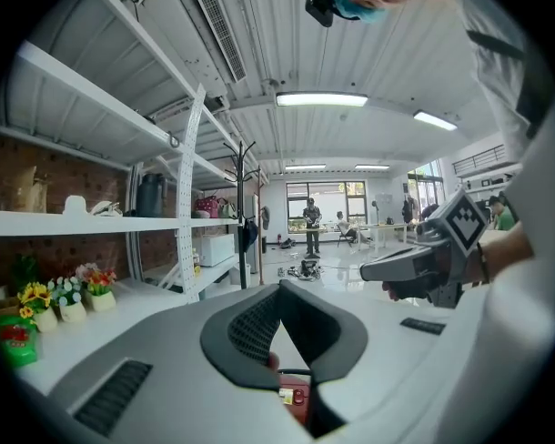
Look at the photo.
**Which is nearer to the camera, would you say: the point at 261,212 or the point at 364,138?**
the point at 261,212

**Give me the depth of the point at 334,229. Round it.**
approximately 16 ft

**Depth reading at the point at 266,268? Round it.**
approximately 9 ft

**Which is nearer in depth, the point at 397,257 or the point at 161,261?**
the point at 397,257

